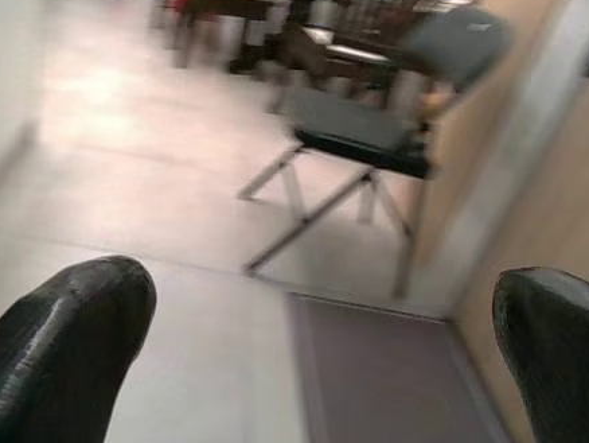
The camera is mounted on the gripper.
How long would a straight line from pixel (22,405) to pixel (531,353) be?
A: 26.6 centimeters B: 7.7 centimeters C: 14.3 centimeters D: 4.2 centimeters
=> B
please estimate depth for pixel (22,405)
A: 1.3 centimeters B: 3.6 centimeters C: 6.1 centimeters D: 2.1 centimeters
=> C
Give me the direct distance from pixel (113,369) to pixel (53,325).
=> 2.1 centimeters
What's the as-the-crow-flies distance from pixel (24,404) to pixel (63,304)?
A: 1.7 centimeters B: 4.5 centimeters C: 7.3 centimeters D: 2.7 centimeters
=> A
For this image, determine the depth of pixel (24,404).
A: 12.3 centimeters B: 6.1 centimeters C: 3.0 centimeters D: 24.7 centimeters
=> B
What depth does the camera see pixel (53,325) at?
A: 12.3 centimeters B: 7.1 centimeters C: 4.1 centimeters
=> B
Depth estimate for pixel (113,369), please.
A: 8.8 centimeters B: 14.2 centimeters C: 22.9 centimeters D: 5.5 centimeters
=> A
